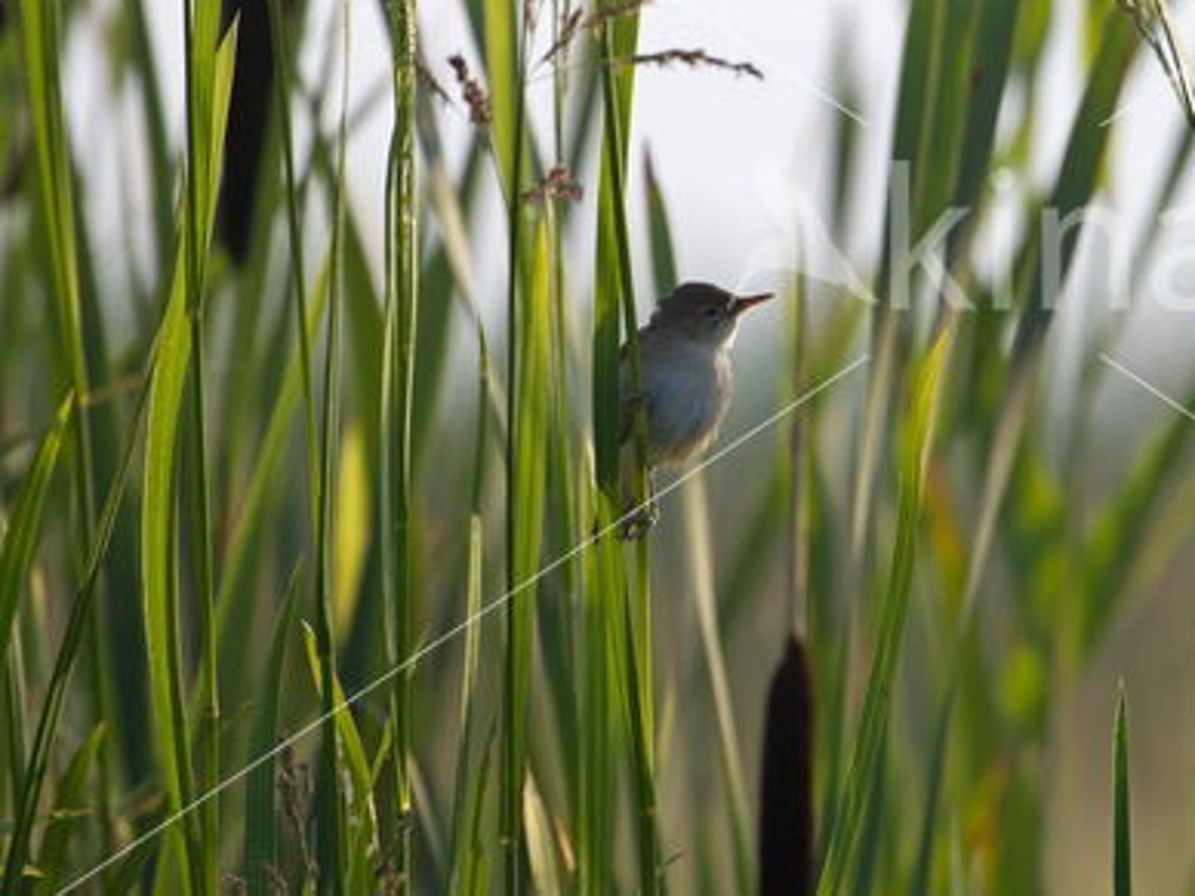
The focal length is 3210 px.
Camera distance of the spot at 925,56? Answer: 113.6 cm.
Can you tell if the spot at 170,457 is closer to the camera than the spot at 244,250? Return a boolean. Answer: True
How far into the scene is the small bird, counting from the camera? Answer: 124.5 cm.
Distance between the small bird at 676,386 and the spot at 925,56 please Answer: 19.1 cm.
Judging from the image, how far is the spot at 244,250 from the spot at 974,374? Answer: 27.8 cm.
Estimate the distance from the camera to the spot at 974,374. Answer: 122.7 cm.
